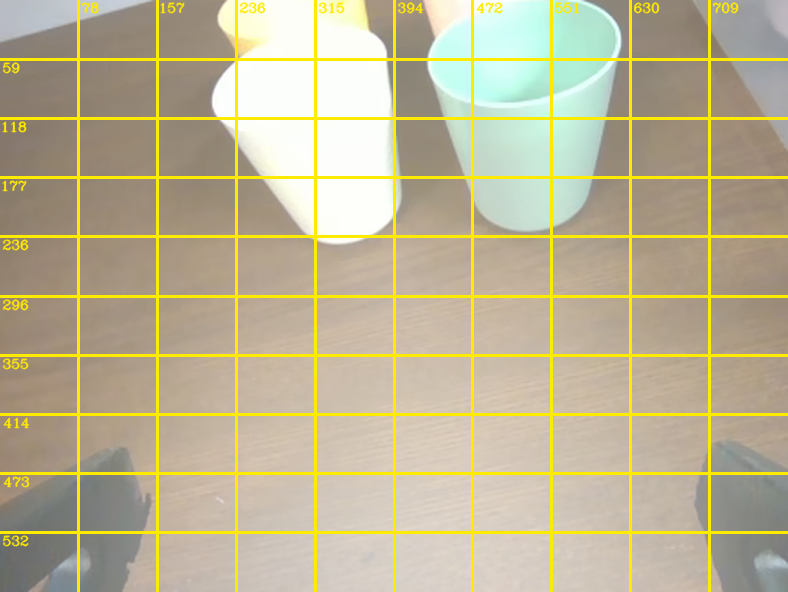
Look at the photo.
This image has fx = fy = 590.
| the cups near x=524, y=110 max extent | 9.8 cm |
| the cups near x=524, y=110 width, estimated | 6.6 cm |
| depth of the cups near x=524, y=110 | 21.2 cm |
